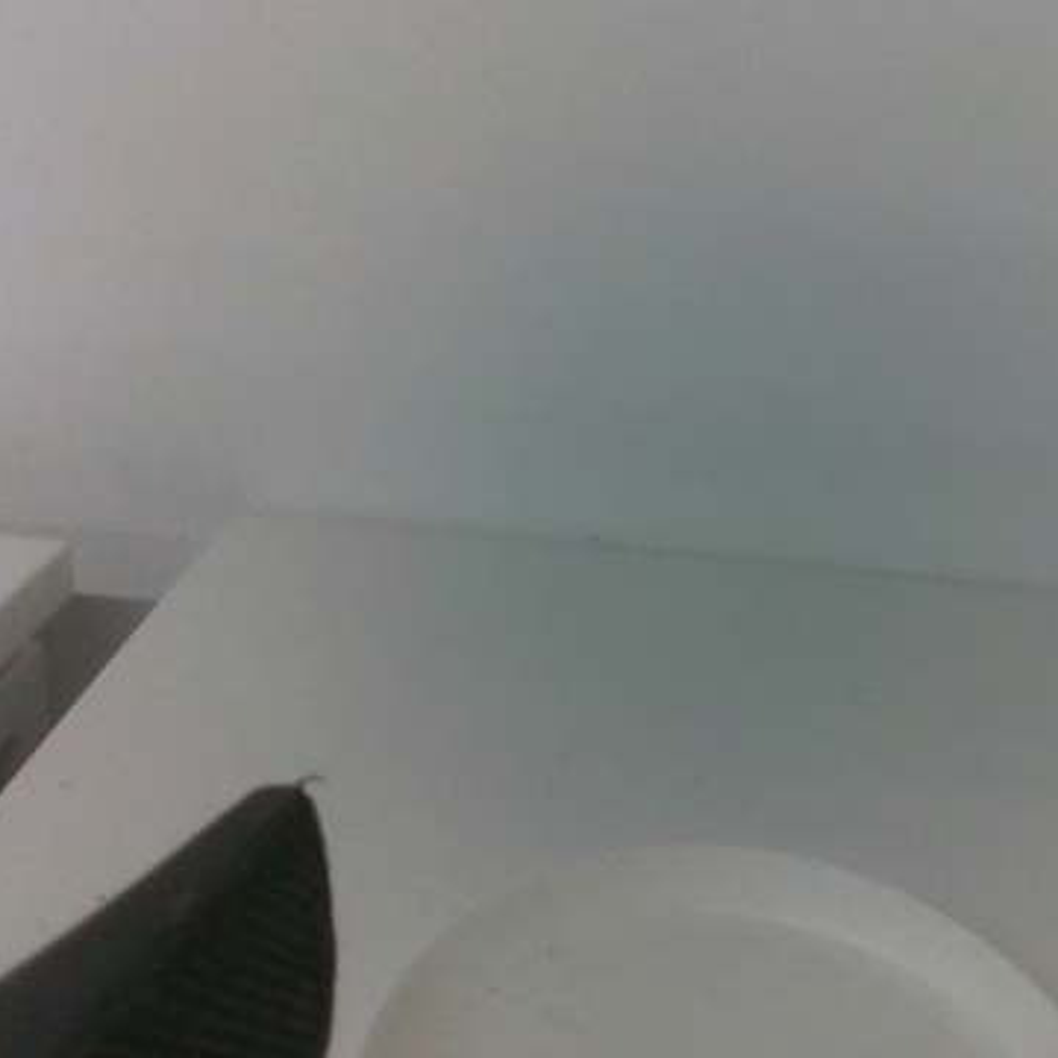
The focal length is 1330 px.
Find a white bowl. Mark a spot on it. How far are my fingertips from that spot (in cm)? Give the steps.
Where the fingertips would meet: at (736, 876), depth ~ 11.9 cm
White bowl: at (724, 956), depth ~ 39.7 cm
Forward = object depth - fingertip depth = 39.7 - 11.9 = 27.8 cm
Right of the fingertips ~ 0.6 cm
Down from the fingertips ~ 9.6 cm
Total distance = sqrt(forward**2 + right**2 + down**2) = sqrt(27.8**2 + 0.6**2 + 9.6**2) = 29.4 cm
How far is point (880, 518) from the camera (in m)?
0.653
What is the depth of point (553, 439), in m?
0.640
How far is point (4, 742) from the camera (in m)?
0.558
